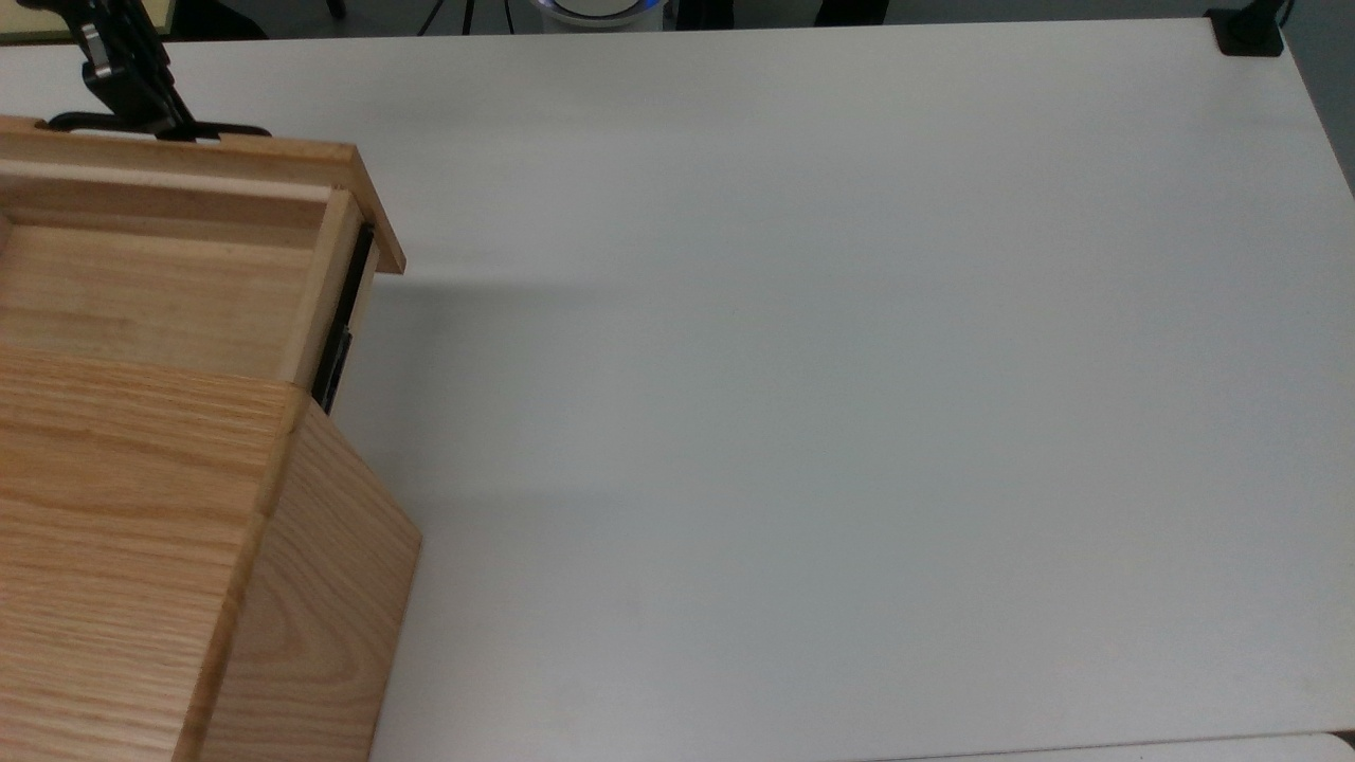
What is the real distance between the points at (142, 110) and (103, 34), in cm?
5.7
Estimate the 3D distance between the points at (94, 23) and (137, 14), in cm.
5.0
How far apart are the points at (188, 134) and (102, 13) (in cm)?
10.5
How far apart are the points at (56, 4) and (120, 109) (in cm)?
6.9
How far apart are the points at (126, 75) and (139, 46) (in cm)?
4.5
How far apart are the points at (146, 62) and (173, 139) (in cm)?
5.8
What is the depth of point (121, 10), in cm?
62.9
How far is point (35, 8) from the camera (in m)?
0.58
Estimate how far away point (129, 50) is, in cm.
61.9
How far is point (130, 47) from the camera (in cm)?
62.2
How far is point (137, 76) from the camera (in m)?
0.61
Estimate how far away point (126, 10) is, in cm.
61.5
